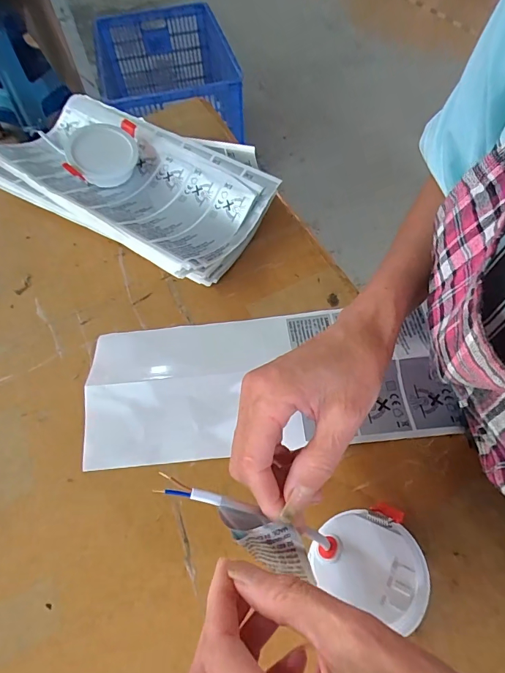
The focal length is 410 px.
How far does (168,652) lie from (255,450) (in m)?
0.152

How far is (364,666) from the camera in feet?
0.462

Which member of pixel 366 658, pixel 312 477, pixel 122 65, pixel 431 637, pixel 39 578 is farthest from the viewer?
pixel 122 65

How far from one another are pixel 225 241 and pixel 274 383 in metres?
0.225

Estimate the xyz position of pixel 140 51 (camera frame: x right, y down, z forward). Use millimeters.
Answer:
(-534, -1364, 1942)

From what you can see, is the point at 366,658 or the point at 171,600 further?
the point at 171,600

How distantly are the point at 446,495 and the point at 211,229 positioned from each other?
0.305 m

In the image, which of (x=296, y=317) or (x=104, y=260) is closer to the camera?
(x=296, y=317)

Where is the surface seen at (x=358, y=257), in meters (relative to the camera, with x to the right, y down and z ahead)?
(0.384, -0.288, 1.473)

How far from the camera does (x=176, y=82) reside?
204.3 cm

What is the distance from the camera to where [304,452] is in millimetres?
210

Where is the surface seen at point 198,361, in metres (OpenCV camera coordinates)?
(-0.045, 0.021, 0.340)

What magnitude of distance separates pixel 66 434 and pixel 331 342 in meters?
0.226

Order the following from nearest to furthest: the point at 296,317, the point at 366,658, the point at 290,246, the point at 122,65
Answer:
the point at 366,658
the point at 296,317
the point at 290,246
the point at 122,65

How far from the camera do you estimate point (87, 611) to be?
0.259 meters

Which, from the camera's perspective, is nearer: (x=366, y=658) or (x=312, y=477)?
(x=366, y=658)

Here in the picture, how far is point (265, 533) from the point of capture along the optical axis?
0.200 metres

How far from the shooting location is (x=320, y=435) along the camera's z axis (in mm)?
211

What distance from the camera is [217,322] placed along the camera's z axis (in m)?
0.374

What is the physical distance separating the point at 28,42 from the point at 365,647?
8.556 ft

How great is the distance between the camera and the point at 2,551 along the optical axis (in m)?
0.281

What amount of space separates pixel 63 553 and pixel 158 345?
168 mm

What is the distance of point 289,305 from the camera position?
378mm
